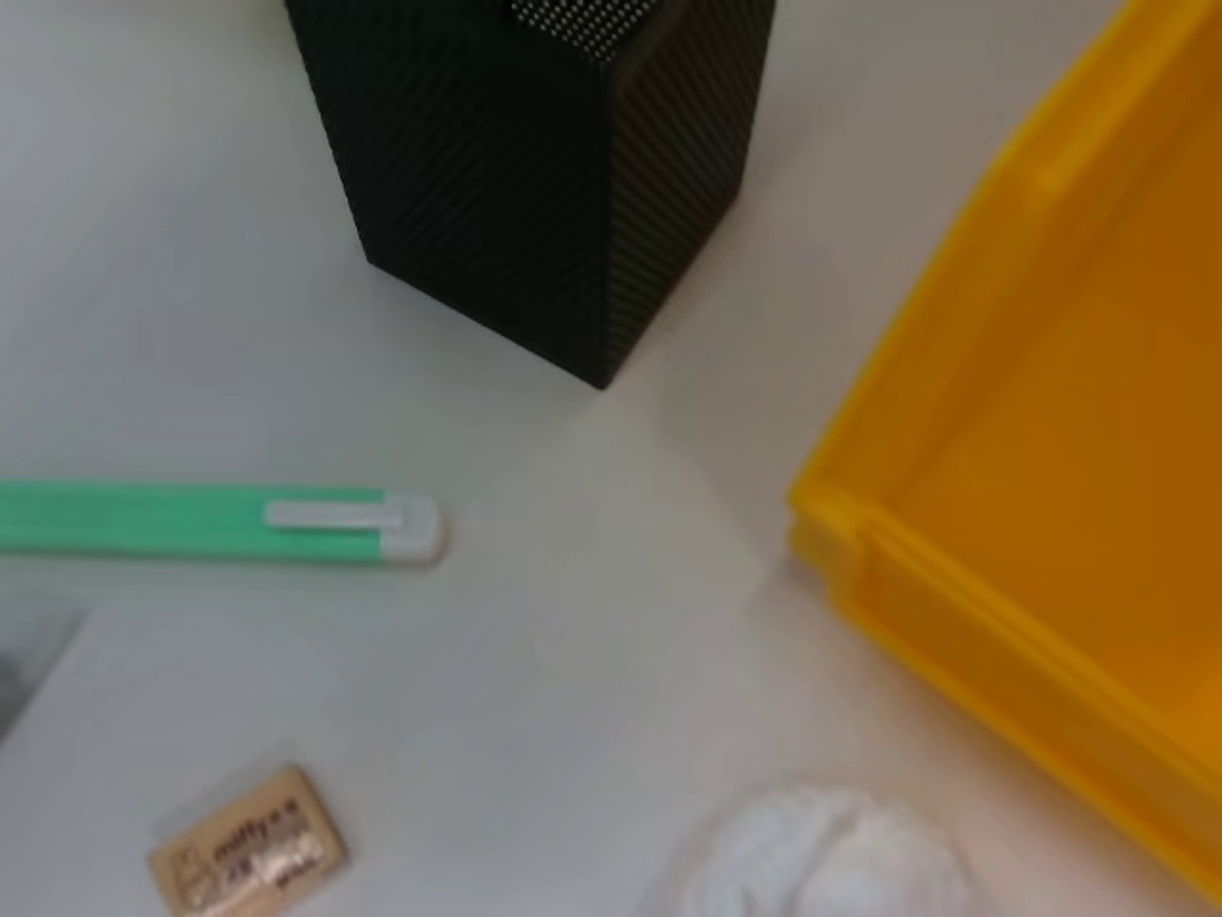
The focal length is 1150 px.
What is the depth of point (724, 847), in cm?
23.5
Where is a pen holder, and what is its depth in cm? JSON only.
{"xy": [552, 174], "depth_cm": 21.6}
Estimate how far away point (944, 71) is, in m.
0.329
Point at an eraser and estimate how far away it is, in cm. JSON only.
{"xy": [251, 841], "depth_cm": 22.5}
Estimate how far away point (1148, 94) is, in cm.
18.3
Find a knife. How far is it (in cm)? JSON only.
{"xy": [212, 520], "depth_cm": 25.7}
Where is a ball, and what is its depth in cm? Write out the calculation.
Pixel: (821, 860)
Endpoints: (694, 850), (949, 850)
Span in pixels = 949 − 694 = 255 px
Actual span ≈ 5.1 cm
Distance from the camera = focal length × actual span / span in pixels = 1150 × 5.1 / 255 = 23.0 cm
